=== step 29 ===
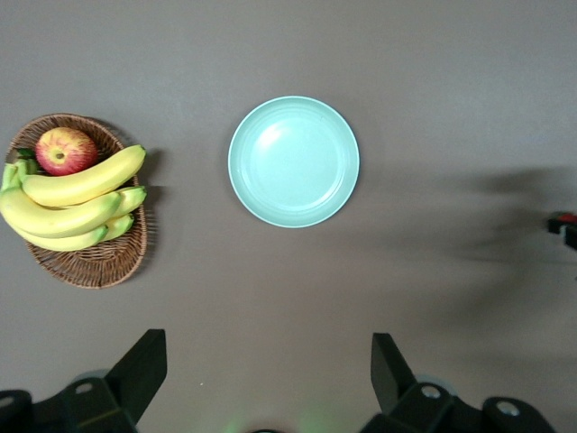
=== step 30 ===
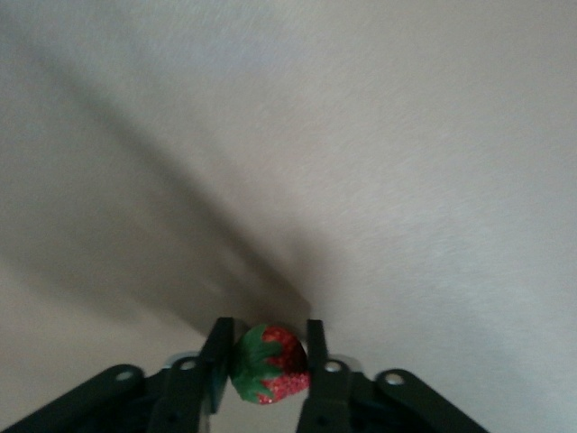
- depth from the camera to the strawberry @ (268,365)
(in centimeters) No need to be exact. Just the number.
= 13
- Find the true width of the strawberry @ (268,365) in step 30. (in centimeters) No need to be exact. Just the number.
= 3
